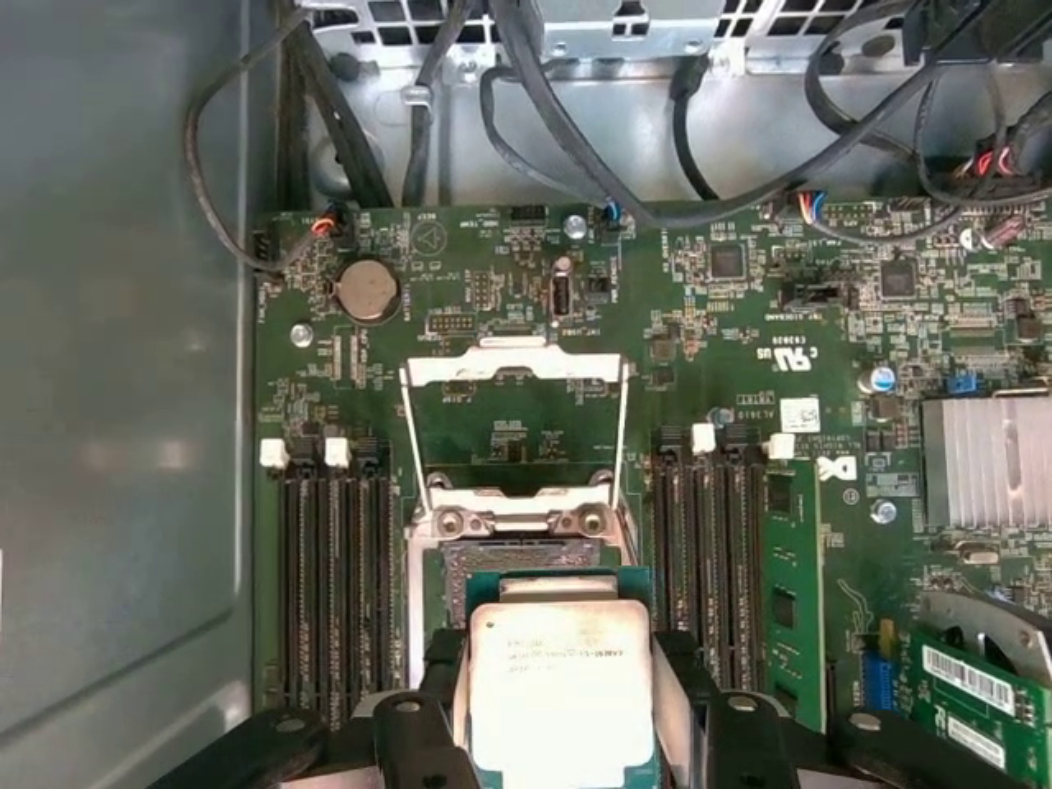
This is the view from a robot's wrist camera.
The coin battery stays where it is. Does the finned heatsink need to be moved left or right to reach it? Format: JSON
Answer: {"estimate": "left"}
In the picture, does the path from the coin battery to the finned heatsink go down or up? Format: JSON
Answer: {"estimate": "down"}
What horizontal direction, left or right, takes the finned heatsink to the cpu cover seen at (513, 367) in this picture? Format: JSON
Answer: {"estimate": "left"}
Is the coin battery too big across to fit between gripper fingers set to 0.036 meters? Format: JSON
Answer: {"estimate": false}
